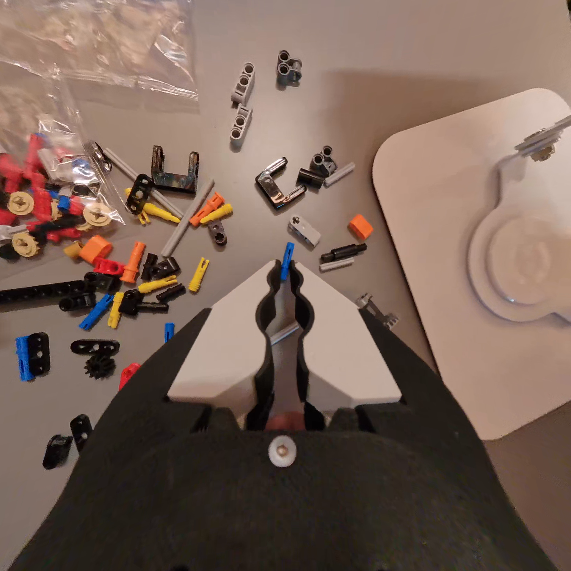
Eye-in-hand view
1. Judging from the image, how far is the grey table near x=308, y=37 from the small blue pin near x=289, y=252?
~141 millimeters
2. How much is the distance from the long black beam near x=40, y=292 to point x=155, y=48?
~154 millimeters
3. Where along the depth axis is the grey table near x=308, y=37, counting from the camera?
~156 millimeters
